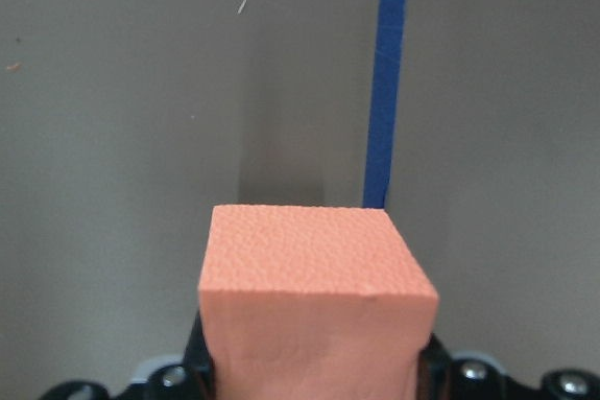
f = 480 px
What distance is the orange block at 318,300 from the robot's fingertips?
2.0 inches.

